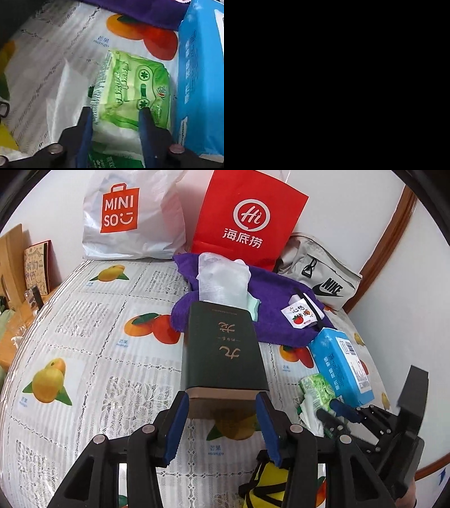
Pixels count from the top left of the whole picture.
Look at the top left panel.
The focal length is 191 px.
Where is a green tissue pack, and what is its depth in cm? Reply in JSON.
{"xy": [130, 89], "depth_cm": 12.9}
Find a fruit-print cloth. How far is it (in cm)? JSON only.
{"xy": [62, 27], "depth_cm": 19.3}
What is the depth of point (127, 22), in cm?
21.1
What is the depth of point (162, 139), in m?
0.087
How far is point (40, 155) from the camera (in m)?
0.071
